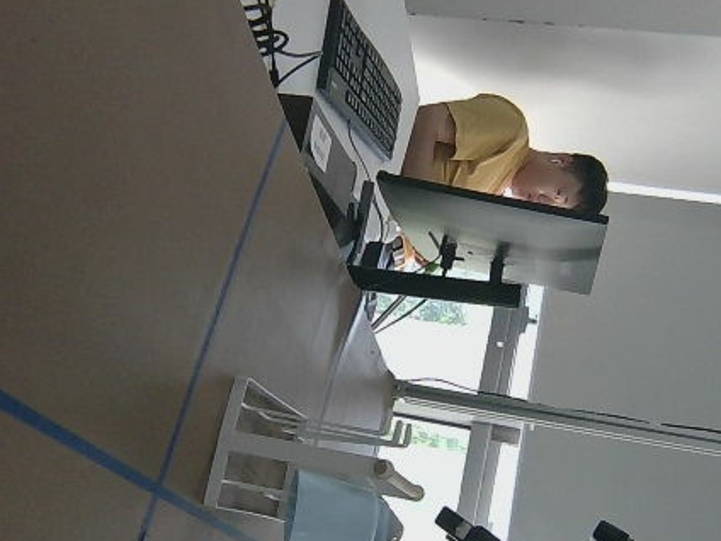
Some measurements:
When the surface at [352, 528] and the surface at [24, 128] are compared by camera distance, the farther is the surface at [352, 528].
